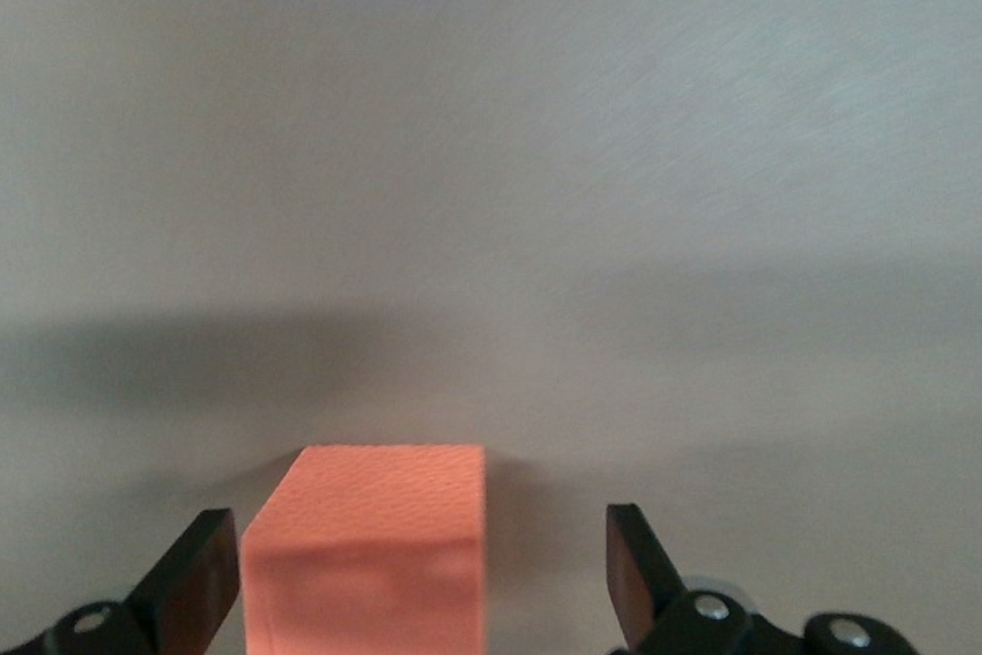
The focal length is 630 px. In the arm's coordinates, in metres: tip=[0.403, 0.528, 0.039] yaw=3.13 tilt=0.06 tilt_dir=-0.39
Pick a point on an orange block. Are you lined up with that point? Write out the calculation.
Orange block: at (361, 555)
Where the gripper would land: (424, 514)
Offset right in the picture ≈ -0.012 m
Offset up in the picture ≈ 0.002 m
Picture right, in the arm's axes = (cos(yaw), sin(yaw)) = (cos(3.13), sin(3.13)) = (-1.000, 0.012)
Picture up, in the arm's axes = (-sin(yaw), cos(yaw)) = (-0.012, -1.000)
Move = offset right × picture right + offset up × picture up = -0.012 × (-1.000, 0.012) + 0.002 × (-0.012, -1.000) = (0.012, -0.002) m
New position = tip + move = (0.403, 0.528) + (0.012, -0.002) = (0.415, 0.526) m
Length of the move = √(0.012² + (-0.002)²) = 0.012 m
Lined up (within 0.02 m)? 0.012 < 0.02, so yes
